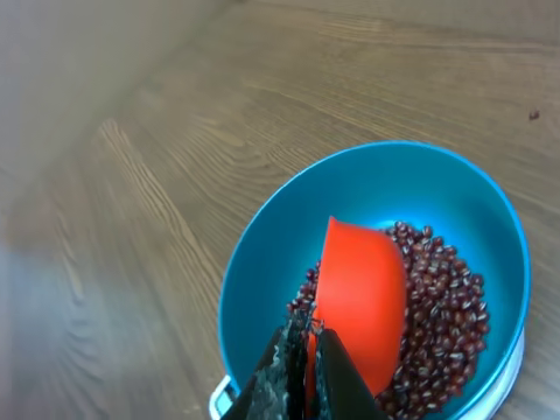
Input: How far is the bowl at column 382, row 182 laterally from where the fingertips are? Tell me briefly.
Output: Best guess: 4.3 centimetres right.
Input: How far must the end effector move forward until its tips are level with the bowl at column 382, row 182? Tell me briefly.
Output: Approximately 16.6 centimetres.
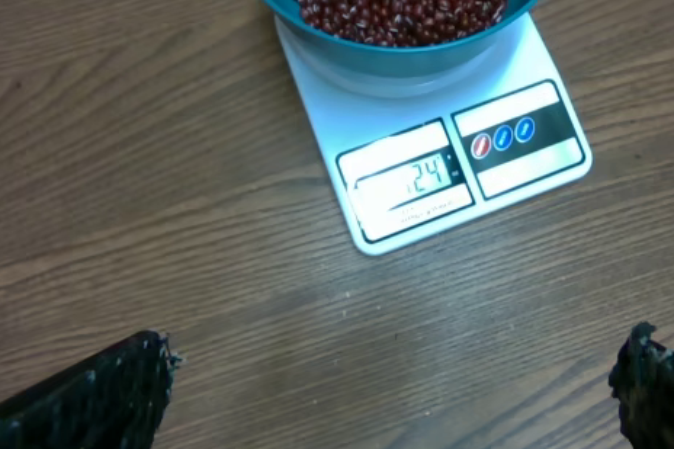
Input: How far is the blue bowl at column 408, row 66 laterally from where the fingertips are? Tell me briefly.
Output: Best guess: 0.5 centimetres right.
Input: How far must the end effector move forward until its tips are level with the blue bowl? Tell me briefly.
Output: Approximately 15.9 centimetres.
